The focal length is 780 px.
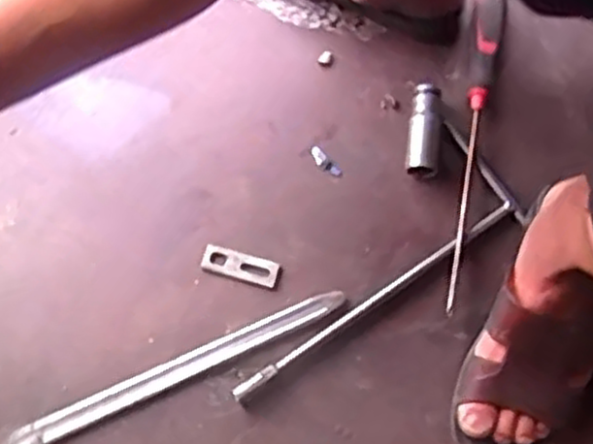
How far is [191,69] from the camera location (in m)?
0.70

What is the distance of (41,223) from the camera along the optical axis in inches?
25.73

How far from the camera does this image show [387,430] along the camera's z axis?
61.4 centimetres

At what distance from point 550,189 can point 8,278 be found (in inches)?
17.76

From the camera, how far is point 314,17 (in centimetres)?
71.7

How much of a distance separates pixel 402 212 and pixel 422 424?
0.17m

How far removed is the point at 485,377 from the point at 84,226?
0.35 m

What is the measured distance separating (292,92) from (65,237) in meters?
0.23

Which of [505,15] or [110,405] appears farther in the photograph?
[505,15]

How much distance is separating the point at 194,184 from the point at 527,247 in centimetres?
27.9

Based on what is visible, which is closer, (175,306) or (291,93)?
(175,306)

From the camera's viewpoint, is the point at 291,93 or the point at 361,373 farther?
the point at 291,93

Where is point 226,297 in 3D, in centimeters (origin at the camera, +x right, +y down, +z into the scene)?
(-5.7, 6.1, 63.1)

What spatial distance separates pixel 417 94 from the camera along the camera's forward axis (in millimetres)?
675

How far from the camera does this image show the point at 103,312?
24.68 inches

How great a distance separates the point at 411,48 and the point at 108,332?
36.5 centimetres

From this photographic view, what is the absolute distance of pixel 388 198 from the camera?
0.67 meters

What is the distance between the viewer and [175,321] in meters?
0.63

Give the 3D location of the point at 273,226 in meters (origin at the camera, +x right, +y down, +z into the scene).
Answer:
(-0.020, 0.004, 0.650)

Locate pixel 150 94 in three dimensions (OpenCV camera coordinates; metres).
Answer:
(-0.129, -0.114, 0.691)

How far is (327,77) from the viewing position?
2.291 feet
